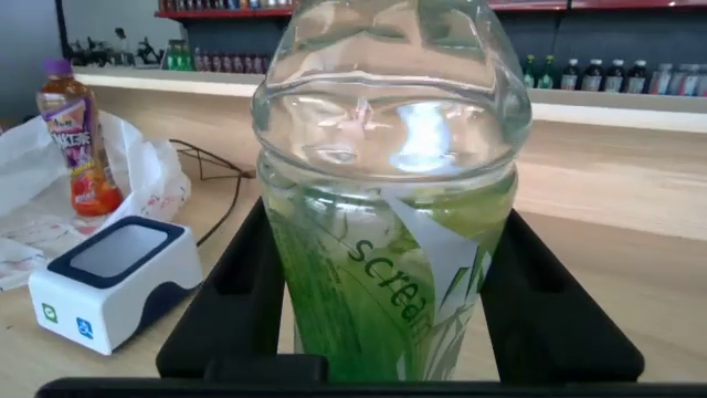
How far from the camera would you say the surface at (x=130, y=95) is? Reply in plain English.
The photo places the surface at (x=130, y=95) at a depth of 0.82 meters.

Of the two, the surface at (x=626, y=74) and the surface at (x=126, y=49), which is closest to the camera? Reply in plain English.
When the surface at (x=626, y=74) and the surface at (x=126, y=49) are compared by distance to the camera, the closer is the surface at (x=626, y=74).

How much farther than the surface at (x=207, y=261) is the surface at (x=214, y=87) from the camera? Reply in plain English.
Depth-wise, the surface at (x=214, y=87) exceeds the surface at (x=207, y=261) by 0.12 meters.

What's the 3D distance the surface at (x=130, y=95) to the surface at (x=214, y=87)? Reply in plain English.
The Euclidean distance from the surface at (x=130, y=95) to the surface at (x=214, y=87) measures 0.39 meters.

